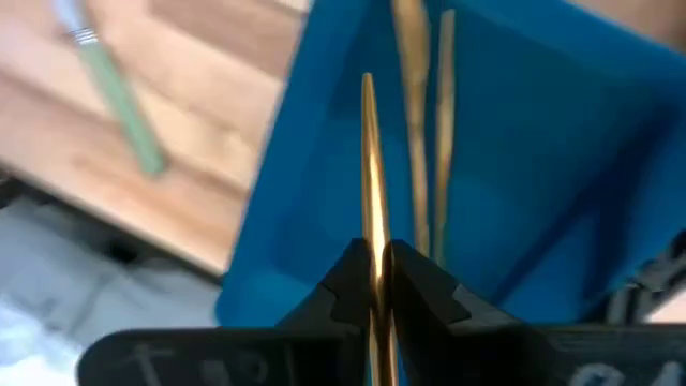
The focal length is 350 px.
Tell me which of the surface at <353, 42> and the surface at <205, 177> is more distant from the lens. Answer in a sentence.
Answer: The surface at <205, 177> is further.
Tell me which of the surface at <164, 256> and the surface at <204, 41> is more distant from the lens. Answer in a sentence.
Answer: The surface at <164, 256> is further.
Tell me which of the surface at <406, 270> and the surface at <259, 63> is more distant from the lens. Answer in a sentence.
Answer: The surface at <259, 63> is further.
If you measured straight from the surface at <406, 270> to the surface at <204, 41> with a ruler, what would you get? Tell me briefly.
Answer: Somewhere around 8.4 inches.
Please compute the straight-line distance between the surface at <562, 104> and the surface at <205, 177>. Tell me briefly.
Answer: approx 9.8 inches
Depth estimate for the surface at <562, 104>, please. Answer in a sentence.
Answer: It's roughly 7.8 inches from the lens.
